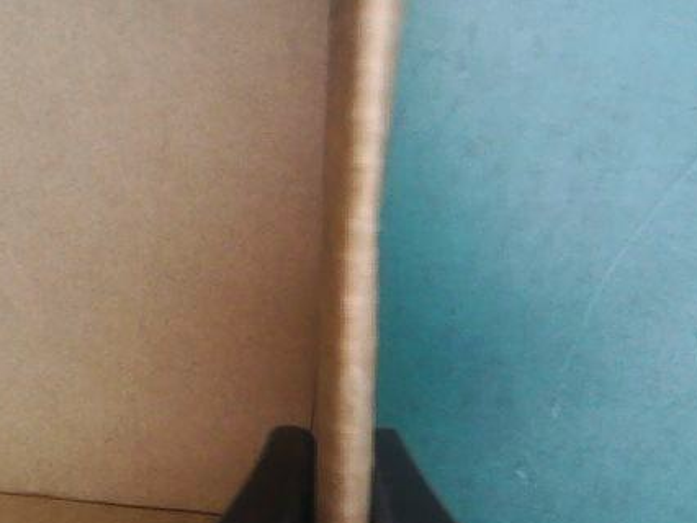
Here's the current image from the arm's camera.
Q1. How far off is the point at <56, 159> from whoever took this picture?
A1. It's 17.4 cm away.

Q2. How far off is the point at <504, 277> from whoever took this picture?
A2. It's 17.9 cm away.

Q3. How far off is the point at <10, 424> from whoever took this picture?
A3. It's 18.1 cm away.

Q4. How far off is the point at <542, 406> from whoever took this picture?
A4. It's 18.1 cm away.

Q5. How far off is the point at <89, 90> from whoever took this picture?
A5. It's 17.2 cm away.

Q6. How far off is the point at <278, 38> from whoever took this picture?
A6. It's 16.9 cm away.

